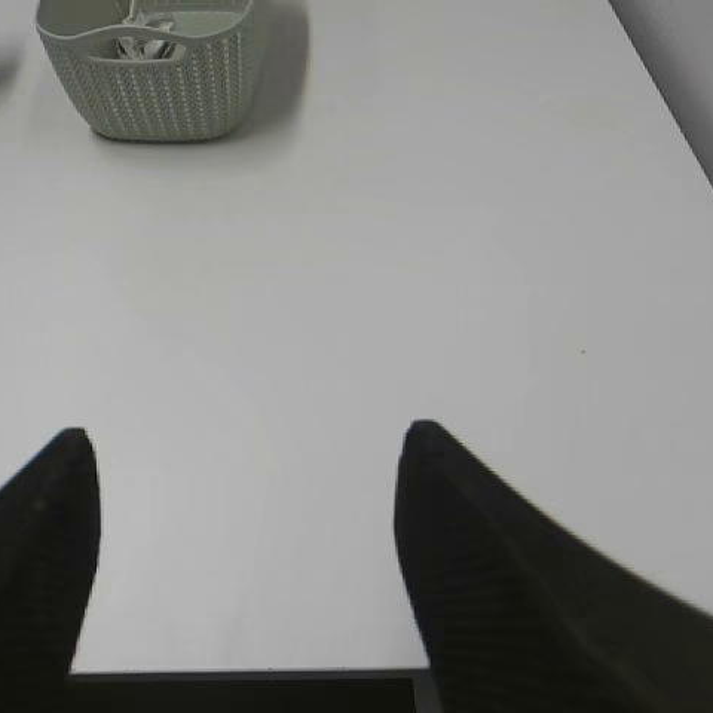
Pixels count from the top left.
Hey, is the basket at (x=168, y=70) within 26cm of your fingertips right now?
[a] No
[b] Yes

[a]

